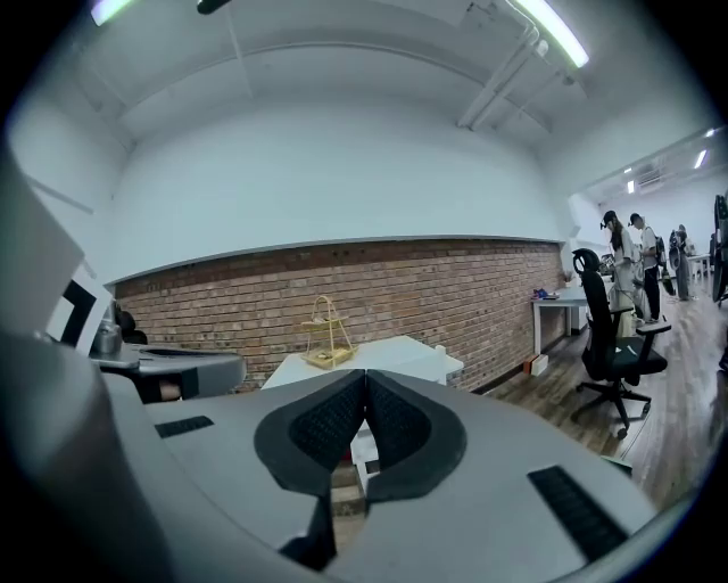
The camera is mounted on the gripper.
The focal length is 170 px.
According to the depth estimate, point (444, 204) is 121.3cm from the camera.
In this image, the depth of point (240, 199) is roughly 94.8cm.
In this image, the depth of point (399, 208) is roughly 113.8cm.
